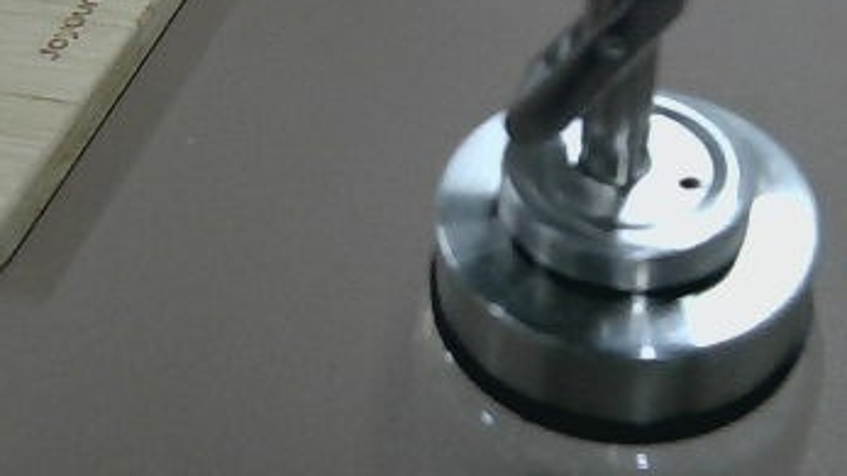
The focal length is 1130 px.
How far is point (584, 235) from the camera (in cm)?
13.6
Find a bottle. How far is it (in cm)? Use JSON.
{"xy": [621, 347], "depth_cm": 13.3}
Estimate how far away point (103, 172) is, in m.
0.39
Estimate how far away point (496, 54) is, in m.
0.43
